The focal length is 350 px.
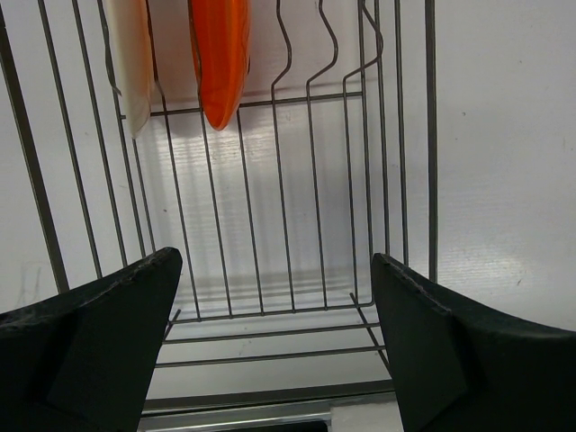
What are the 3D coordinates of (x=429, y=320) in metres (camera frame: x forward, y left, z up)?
(0.086, -0.035, -0.025)

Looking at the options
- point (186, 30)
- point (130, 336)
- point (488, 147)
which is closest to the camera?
point (130, 336)

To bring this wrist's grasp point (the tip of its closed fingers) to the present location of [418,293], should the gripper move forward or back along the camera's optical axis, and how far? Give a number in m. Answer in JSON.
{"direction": "back", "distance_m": 0.053}

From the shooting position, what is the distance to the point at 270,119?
31.9 centimetres

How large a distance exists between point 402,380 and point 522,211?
306 mm

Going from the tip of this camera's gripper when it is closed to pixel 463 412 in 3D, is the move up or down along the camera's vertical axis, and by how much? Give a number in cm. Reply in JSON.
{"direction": "down", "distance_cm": 2.4}

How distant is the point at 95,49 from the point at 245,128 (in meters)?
0.146

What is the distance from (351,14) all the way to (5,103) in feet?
1.035

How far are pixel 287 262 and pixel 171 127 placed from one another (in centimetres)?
16.6

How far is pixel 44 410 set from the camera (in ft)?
0.237

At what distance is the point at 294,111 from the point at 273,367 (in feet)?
0.851

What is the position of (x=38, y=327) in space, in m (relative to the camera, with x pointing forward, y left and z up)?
(0.068, 0.049, -0.021)

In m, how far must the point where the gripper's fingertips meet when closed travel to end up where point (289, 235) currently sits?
0.191

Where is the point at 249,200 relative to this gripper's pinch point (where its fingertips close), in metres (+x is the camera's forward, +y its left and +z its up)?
(0.184, 0.030, 0.035)

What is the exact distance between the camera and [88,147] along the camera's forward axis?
321mm

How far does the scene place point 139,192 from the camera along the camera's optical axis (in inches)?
12.99

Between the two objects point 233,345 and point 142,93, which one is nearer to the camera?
point 142,93

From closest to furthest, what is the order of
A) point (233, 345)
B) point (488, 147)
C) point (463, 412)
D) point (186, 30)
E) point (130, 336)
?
point (463, 412) < point (130, 336) < point (186, 30) < point (488, 147) < point (233, 345)

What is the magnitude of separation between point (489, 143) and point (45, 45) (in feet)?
1.332

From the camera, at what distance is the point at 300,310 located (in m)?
0.350

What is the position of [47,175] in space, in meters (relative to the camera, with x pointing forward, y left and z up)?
(0.326, 0.225, 0.040)

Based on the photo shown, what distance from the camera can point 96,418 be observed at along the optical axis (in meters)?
0.089

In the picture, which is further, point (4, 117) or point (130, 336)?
point (4, 117)

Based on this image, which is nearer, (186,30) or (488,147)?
(186,30)

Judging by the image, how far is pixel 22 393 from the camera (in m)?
0.065

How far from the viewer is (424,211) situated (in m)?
0.338

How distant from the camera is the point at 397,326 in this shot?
0.112 metres
